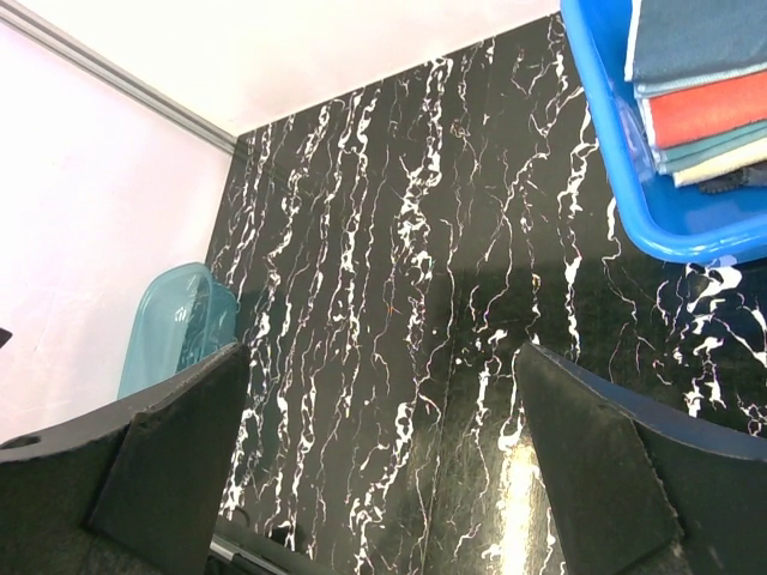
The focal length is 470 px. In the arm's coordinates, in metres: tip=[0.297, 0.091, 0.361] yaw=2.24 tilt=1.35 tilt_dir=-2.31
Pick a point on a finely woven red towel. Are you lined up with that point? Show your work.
Finely woven red towel: at (690, 114)
Where the gripper would land if lowered straight down: (626, 445)
Offset right in the image ≈ 0.116 m
Offset up in the image ≈ 0.251 m
Image right, in the arm's axes = (cos(yaw), sin(yaw)) = (cos(2.24), sin(2.24)) = (-0.620, 0.784)
Image up, in the arm's axes = (-sin(yaw), cos(yaw)) = (-0.784, -0.620)
Move = offset right · image right + offset up · image up = 0.116 · (-0.620, 0.784) + 0.251 · (-0.784, -0.620) = (-0.269, -0.065) m
Goal = tip + move = (0.297, 0.091) + (-0.269, -0.065) = (0.028, 0.026) m
Distance to move = √((-0.269)² + (-0.065)²) = 0.277 m
Lined up (within 0.02 m)? 0.277 ≥ 0.02, so no
